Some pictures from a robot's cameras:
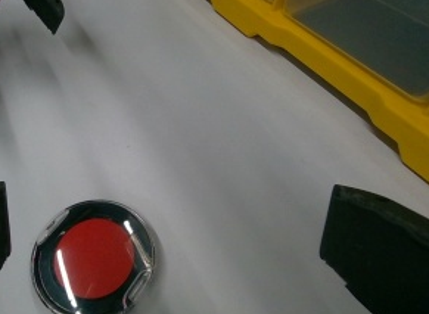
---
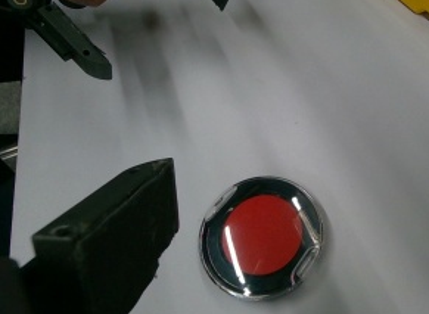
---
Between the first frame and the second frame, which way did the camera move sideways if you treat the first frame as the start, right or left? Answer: left
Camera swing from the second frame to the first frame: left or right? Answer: right
